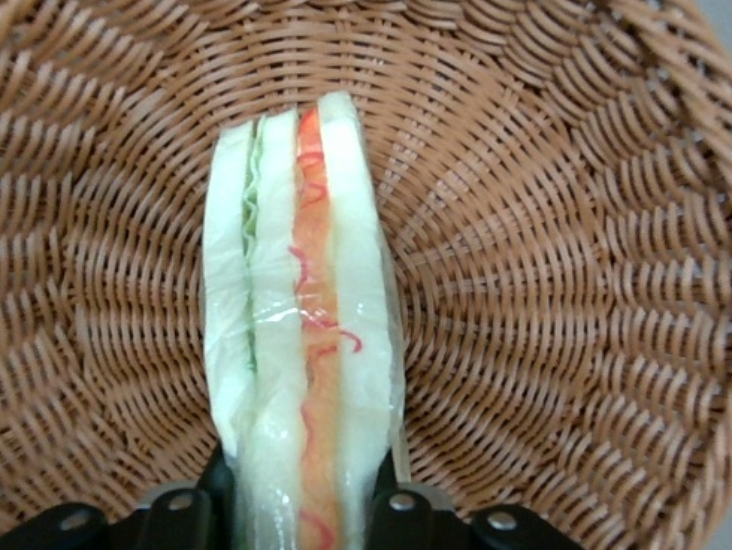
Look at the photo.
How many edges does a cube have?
Twelve edges
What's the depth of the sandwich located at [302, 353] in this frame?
around 146 mm
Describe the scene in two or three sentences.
A gripper with dark jaws is holding a sandwich in clear plastic wrap. The sandwich has white bread with green and orange-red fillings. Behind it is a round, brown woven basket.
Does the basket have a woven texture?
Yes, it's woven.
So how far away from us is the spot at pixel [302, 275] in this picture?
around 153 mm
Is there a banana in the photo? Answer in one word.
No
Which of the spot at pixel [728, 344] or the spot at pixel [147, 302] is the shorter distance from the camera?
the spot at pixel [728, 344]
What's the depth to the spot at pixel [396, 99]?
around 213 mm
